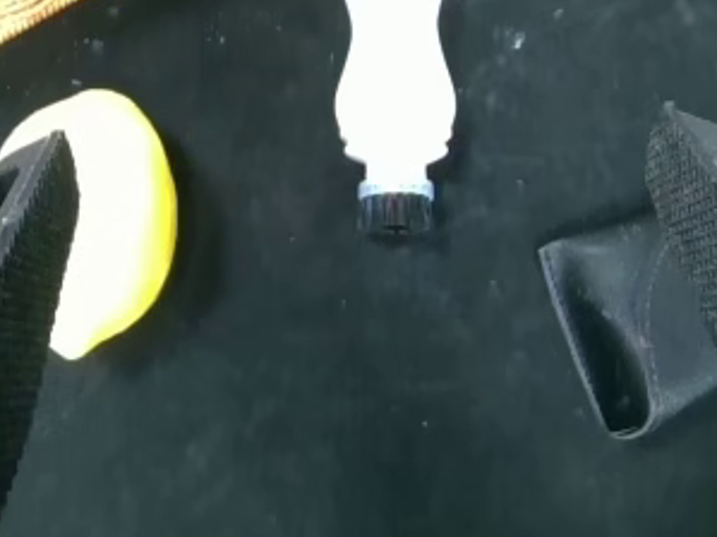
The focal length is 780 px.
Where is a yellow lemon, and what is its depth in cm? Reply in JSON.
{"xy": [125, 221], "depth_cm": 24.5}
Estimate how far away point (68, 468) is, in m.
0.27
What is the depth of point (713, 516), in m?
0.27
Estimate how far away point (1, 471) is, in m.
0.09
